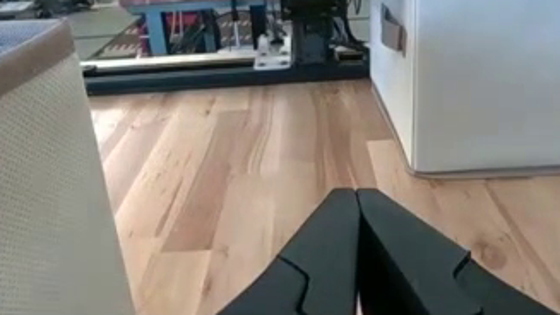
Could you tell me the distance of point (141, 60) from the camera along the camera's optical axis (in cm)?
86.5

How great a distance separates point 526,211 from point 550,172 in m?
0.07

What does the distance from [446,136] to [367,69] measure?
29.5 cm

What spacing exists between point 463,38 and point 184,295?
0.28 m

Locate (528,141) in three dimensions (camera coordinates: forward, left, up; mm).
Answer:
(466, -214, 14)

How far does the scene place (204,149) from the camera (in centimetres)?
58.4

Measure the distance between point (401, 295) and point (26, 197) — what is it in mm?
118

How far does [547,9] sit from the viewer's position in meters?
0.41

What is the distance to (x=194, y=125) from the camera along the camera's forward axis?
0.65m

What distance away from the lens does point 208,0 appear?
1730 mm

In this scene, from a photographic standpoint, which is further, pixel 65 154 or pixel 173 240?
pixel 173 240

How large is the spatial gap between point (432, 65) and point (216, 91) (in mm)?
376

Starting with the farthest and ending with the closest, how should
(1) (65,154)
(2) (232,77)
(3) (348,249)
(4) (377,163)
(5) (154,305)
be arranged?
(2) (232,77) > (4) (377,163) > (5) (154,305) > (1) (65,154) > (3) (348,249)

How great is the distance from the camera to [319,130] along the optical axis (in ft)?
1.98

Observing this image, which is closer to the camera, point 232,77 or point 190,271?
point 190,271

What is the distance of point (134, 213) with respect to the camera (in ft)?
1.58

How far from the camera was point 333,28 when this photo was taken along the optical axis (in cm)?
73.4

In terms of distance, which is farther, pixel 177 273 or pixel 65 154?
pixel 177 273

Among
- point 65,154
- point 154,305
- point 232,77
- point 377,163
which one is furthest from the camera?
point 232,77

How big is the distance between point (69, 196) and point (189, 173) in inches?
14.05

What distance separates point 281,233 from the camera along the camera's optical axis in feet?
1.42

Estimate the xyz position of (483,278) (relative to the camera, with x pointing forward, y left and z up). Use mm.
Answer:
(69, -25, -15)

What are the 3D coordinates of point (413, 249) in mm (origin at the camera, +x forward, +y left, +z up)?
(77, -19, -13)
